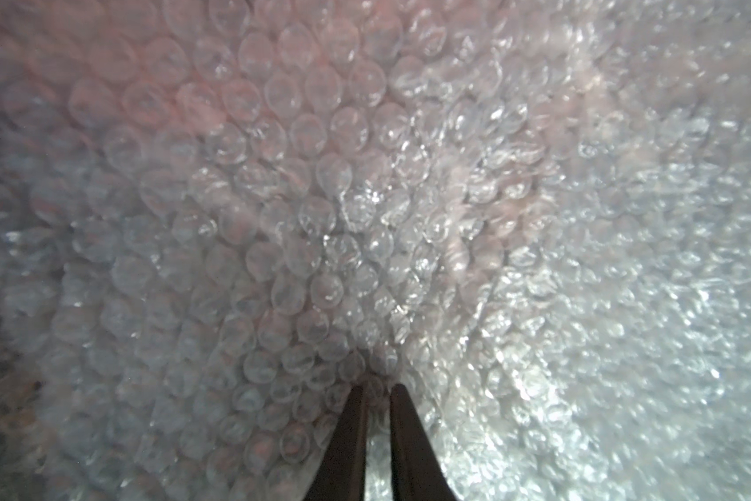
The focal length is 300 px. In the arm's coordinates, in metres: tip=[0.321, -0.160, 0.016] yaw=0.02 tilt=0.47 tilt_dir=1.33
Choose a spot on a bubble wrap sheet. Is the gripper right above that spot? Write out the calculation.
Bubble wrap sheet: pixel (299, 186)
Spot straight below the gripper: (377, 400)
Error right in the picture ≈ -0.023 m
Error up in the picture ≈ 0.062 m
Picture right, in the arm's axes = (cos(yaw), sin(yaw)) = (cos(0.02), sin(0.02)) = (1.000, 0.020)
Picture up, in the arm's axes = (-sin(yaw), cos(yaw)) = (-0.020, 1.000)
Move = error right × picture right + error up × picture up = -0.023 × (1.000, 0.020) + 0.062 × (-0.020, 1.000) = (-0.024, 0.062) m
New position = tip + move = (0.321, -0.160) + (-0.024, 0.062) = (0.297, -0.098) m
Distance to move = √((-0.024)² + 0.062²) = 0.066 m
Lined up (within 0.02 m)? 0.066 ≥ 0.02, so no
